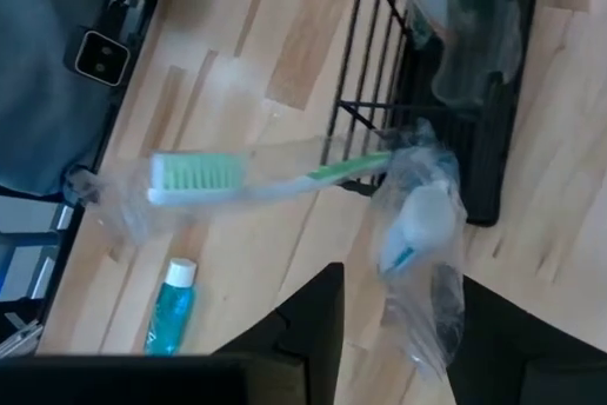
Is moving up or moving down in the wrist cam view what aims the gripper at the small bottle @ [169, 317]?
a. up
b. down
b
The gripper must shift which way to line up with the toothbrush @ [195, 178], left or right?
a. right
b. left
b
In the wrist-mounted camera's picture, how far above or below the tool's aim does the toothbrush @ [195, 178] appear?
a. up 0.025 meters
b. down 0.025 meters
a
